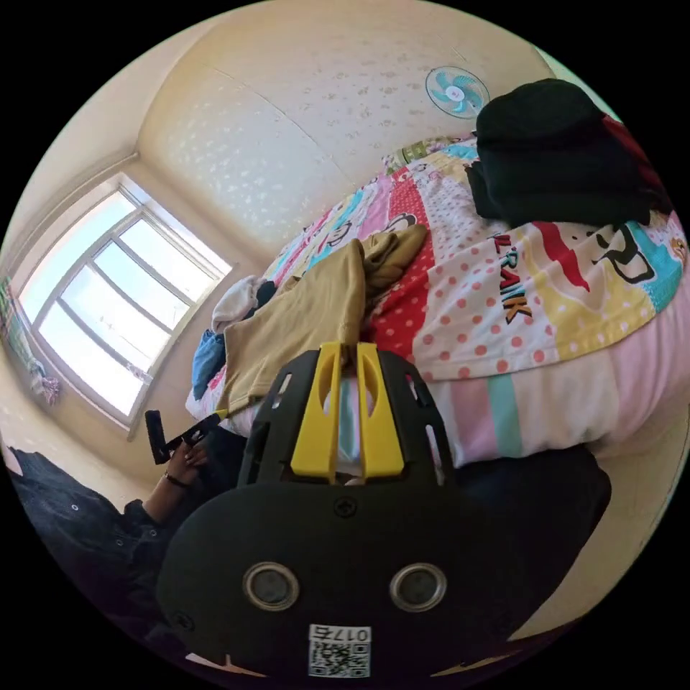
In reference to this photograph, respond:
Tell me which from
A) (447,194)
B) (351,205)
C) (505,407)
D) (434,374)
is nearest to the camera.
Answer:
(505,407)

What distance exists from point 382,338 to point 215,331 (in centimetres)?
80.5

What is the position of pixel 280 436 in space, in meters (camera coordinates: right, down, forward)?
(-0.023, 0.031, 0.068)

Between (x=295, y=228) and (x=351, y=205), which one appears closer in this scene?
(x=351, y=205)

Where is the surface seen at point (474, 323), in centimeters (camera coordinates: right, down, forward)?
(11.4, -2.5, 15.5)

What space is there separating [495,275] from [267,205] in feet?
7.101

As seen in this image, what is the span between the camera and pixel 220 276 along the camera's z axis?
193.6cm

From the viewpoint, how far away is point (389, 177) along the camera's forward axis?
0.993 metres

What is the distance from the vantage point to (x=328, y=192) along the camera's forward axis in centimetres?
141.9

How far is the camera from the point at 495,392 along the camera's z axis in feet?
0.419

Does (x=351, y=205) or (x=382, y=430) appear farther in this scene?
(x=351, y=205)

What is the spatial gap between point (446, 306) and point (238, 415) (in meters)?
0.458

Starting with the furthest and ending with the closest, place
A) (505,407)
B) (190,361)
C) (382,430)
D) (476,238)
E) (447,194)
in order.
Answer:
(190,361), (447,194), (476,238), (505,407), (382,430)

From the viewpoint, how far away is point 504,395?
4.82 inches

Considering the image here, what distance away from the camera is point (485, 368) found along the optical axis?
13.6cm

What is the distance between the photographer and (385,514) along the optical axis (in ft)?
0.138

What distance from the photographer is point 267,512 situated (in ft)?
0.135

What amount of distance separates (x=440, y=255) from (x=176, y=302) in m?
2.330

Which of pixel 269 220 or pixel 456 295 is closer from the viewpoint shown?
pixel 456 295

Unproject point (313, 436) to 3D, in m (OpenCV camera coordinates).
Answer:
(-0.011, 0.030, 0.069)

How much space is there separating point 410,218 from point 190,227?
2.434 meters

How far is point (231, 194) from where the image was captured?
1.486m

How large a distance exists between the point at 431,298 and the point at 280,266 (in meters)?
1.393
